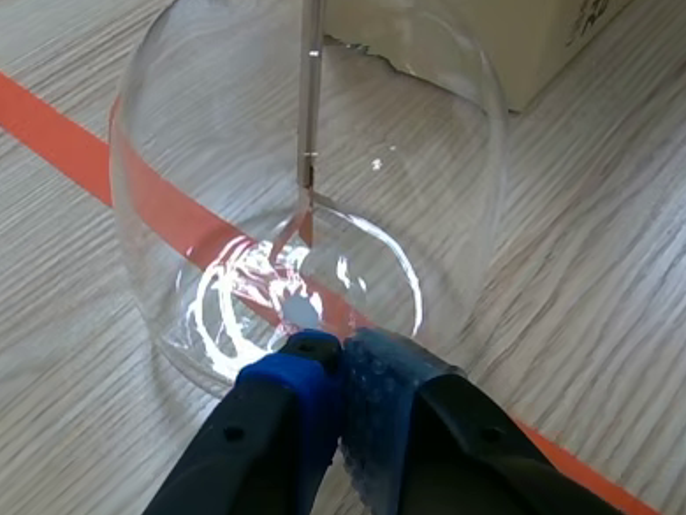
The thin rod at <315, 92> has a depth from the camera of 12.8 cm.
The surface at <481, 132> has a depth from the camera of 15.3 cm.
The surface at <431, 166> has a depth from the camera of 15.0 cm.
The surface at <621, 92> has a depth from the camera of 27.8 cm.
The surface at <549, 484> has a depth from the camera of 7.9 cm.
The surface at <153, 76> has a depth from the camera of 13.8 cm.
